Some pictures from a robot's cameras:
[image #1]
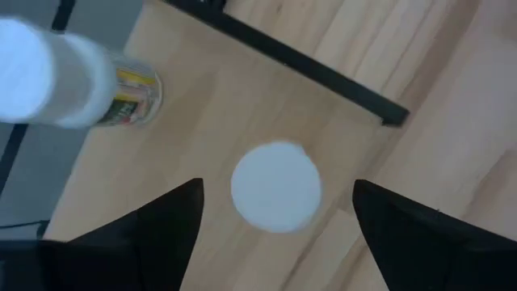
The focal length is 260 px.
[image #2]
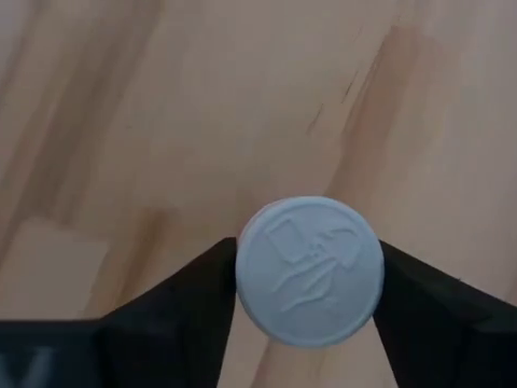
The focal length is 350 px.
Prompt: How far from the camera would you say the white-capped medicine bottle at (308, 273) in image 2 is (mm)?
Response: Estimated at 84 millimeters.

